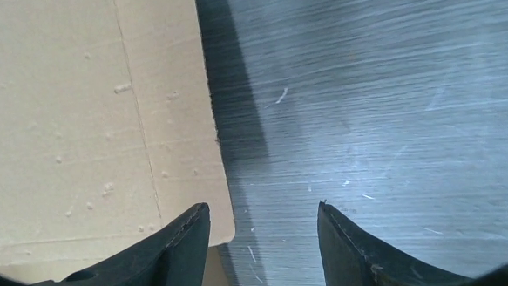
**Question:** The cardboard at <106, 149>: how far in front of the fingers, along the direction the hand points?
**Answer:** roughly 2.3 inches

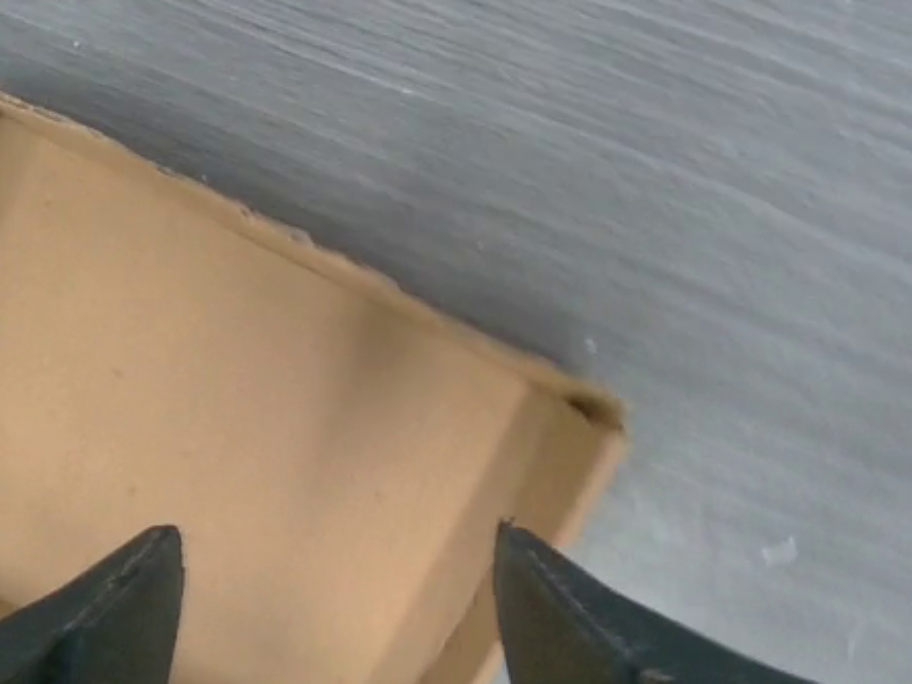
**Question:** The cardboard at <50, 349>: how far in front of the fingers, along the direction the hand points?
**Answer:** roughly 5.8 inches

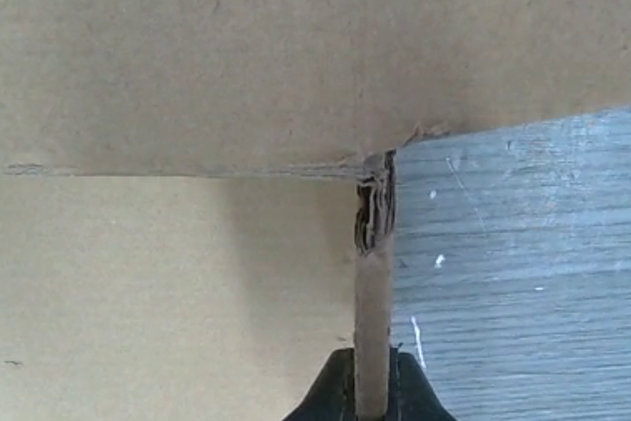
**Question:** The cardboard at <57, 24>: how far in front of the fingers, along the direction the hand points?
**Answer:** roughly 1.7 inches

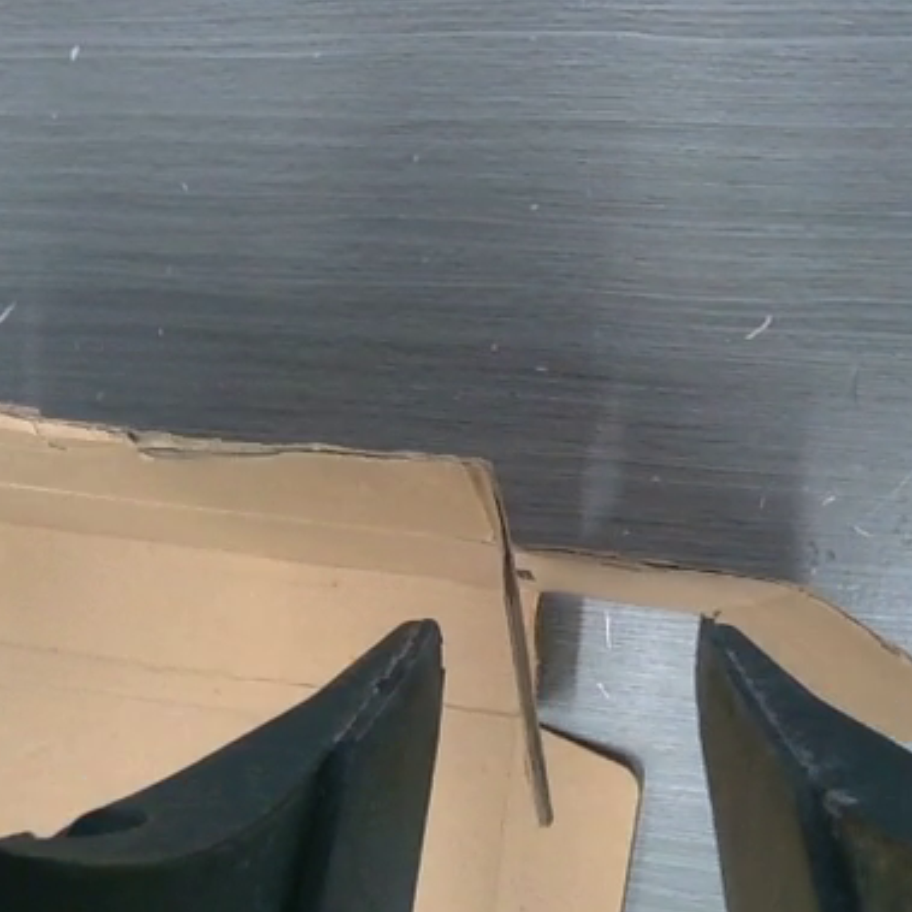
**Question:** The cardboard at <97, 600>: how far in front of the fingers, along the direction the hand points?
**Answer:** roughly 6.4 inches

